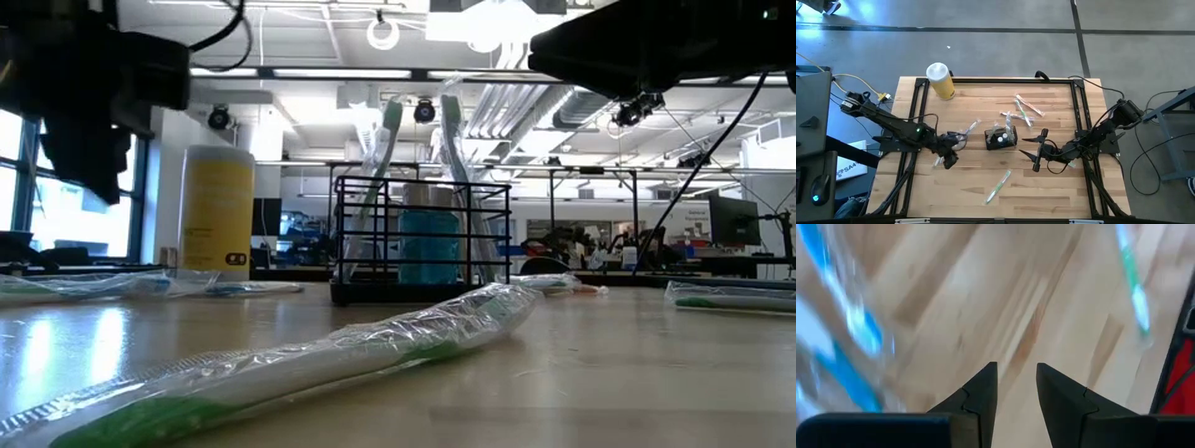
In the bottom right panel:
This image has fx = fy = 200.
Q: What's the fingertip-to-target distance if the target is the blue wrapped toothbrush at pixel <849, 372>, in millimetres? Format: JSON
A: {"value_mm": 119}
